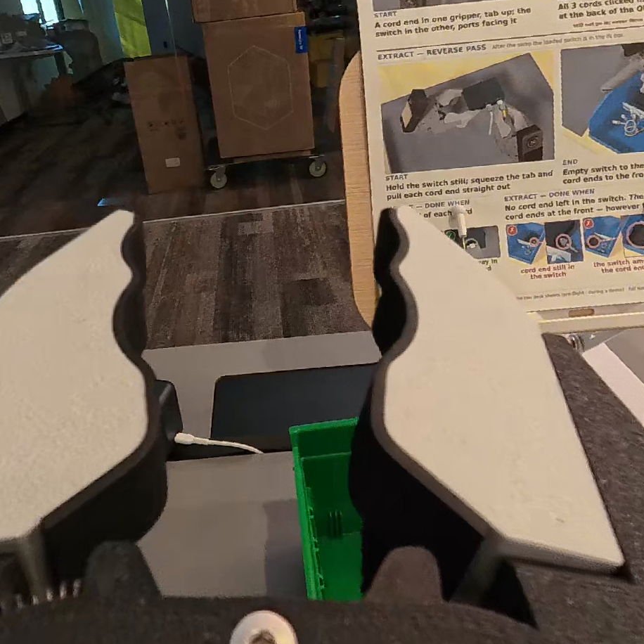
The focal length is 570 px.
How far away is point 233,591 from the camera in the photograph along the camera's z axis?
42.3 cm

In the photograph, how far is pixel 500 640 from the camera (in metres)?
0.06

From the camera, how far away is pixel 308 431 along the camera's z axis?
0.41m

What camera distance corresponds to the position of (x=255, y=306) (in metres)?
2.12

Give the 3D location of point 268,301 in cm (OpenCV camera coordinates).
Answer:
(-21.9, -10.0, 214.8)

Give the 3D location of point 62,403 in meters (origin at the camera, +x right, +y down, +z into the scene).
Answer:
(-0.036, 0.010, 0.076)

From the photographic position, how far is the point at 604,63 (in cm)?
41.4

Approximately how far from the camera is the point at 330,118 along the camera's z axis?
3.72m

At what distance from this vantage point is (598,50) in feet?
1.35

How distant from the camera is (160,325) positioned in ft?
6.70

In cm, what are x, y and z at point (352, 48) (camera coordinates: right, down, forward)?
(18.1, -184.1, 357.8)

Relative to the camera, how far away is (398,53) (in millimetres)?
400
